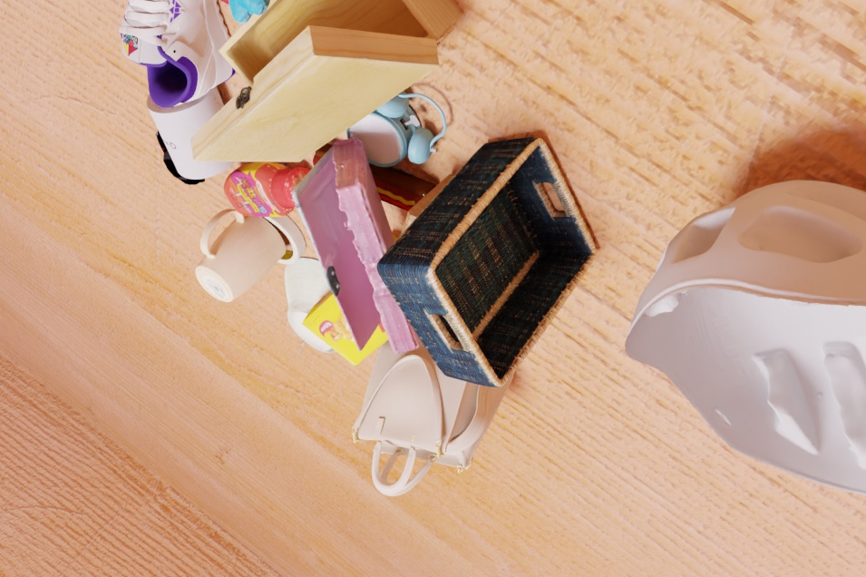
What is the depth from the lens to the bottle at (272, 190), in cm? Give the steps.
Edges: (224, 182), (300, 182)
True span across the view ≈ 9.4 cm
Span in pixels = 300 - 224 = 76 px
Focal length ≈ 830 px
Depth = focal length × true span / span in pixels = 830 × 9.4 / 76 = 102.7 cm
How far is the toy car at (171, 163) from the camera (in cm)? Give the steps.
Edges: (156, 133), (203, 181)
True span across the view ≈ 9.1 cm
Span in pixels = √((203 - 156)² + (181 - 133)²) = 67 px
Depth = focal length × true span / span in pixels = 830 × 9.1 / 67 = 112.7 cm
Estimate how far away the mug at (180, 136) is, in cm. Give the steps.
Edges: (189, 101), (203, 180)
True span across the view ≈ 9.7 cm
Span in pixels = √((203 - 189)² + (180 - 101)²) = 80 px
Depth = focal length × true span / span in pixels = 830 × 9.7 / 80 = 100.6 cm
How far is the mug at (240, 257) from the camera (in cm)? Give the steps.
Edges: (201, 252), (286, 252)
True span across the view ≈ 11.2 cm
Span in pixels = 286 - 201 = 85 px
Depth = focal length × true span / span in pixels = 830 × 11.2 / 85 = 109.4 cm
